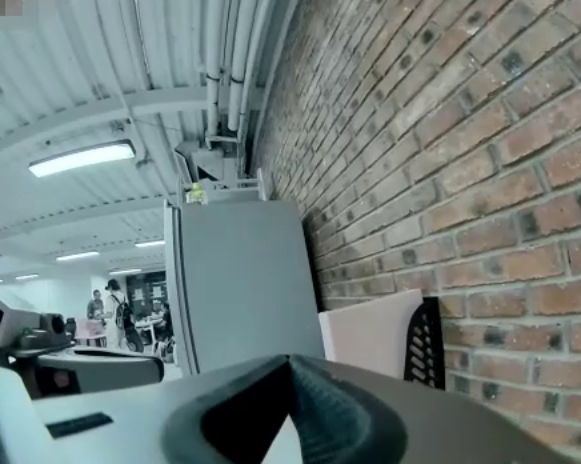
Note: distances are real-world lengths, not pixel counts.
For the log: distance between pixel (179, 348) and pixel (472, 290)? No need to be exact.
82 cm
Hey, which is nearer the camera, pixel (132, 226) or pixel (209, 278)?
pixel (209, 278)
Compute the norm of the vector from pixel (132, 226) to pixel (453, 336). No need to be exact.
452 cm
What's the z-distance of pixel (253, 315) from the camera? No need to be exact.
68 cm
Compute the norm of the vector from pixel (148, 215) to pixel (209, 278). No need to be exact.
340 cm
